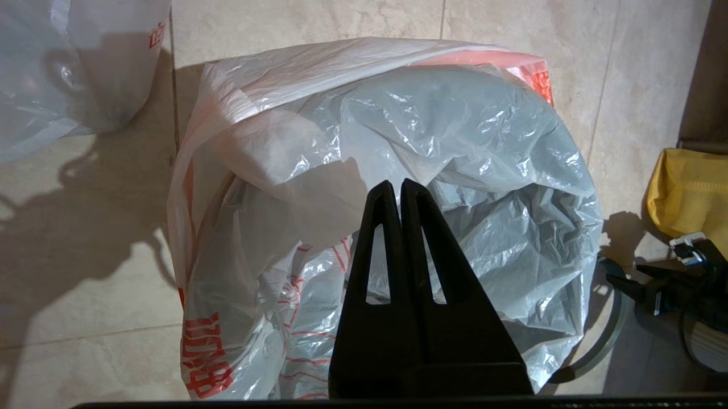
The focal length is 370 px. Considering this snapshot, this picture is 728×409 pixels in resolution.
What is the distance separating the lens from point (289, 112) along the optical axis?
0.145 meters

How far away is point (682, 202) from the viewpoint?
24.44 inches

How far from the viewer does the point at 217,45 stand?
0.380 meters

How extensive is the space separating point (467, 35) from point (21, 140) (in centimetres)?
46.9

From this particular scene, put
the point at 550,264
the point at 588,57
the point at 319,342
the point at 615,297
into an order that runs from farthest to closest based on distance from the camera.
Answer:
the point at 615,297
the point at 588,57
the point at 319,342
the point at 550,264

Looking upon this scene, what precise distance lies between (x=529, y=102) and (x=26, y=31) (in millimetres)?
351

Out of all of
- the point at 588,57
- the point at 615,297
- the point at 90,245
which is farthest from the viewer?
the point at 615,297

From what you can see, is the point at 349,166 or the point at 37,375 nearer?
the point at 349,166

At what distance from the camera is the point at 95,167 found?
369 millimetres

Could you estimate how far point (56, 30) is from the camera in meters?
0.282

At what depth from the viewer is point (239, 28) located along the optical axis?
0.382m

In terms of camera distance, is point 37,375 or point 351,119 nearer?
point 351,119

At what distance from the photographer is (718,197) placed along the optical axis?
0.580 m

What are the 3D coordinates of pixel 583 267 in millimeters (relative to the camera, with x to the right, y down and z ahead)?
(141, 37, 235)

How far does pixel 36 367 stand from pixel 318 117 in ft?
1.516

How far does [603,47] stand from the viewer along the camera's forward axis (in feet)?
1.795

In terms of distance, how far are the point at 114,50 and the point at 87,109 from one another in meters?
0.053

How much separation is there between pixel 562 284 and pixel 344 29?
34.4 cm

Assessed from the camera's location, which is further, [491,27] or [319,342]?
[491,27]

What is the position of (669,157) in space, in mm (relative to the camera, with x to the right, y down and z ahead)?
(533, -92, 636)

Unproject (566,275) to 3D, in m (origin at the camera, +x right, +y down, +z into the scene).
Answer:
(0.132, 0.042, 0.238)

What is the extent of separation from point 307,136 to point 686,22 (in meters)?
0.755

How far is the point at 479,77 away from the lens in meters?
0.175
